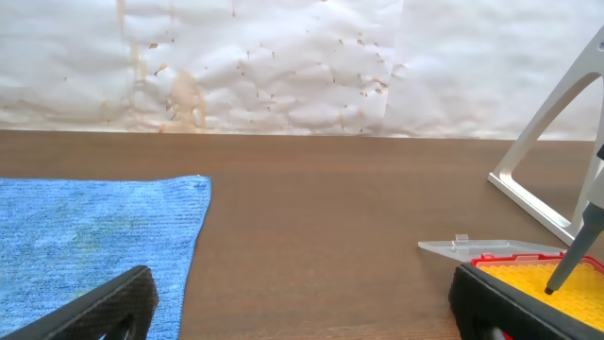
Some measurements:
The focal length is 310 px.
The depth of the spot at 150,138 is 563 millimeters.
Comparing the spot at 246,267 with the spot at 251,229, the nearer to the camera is the spot at 246,267.
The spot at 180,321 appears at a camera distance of 256 millimeters.
